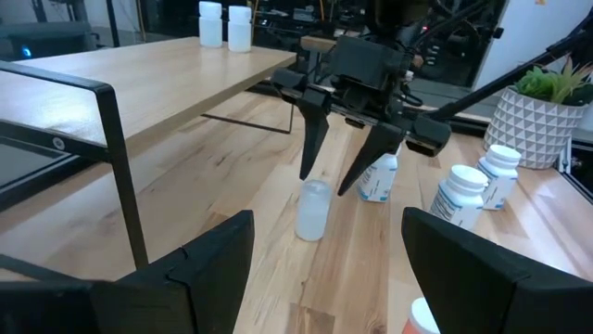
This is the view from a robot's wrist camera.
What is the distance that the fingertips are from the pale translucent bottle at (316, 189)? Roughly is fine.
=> 0.20 m
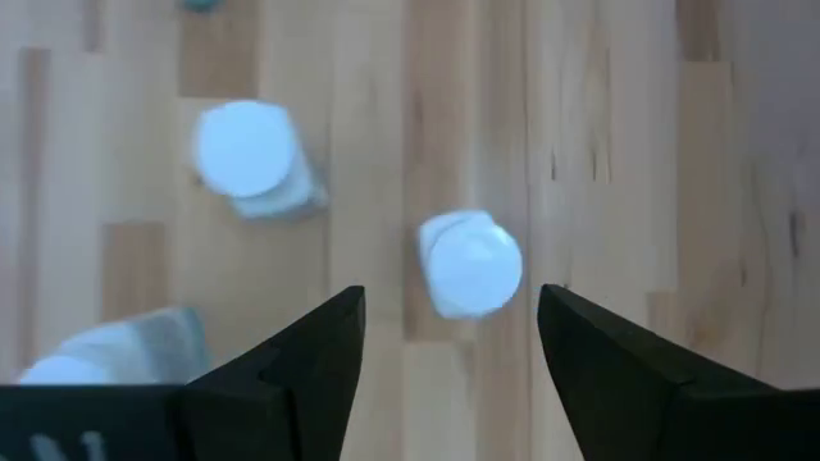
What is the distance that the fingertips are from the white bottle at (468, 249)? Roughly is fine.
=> 0.06 m
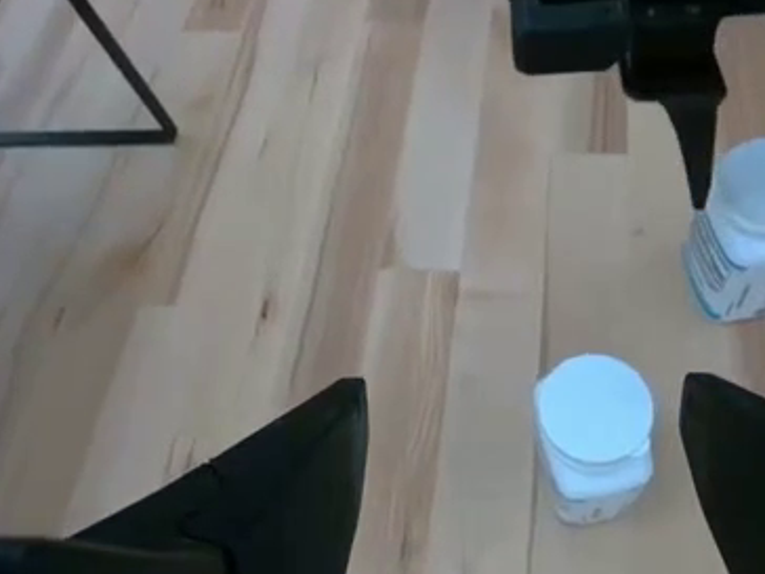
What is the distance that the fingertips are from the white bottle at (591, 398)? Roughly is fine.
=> 0.13 m
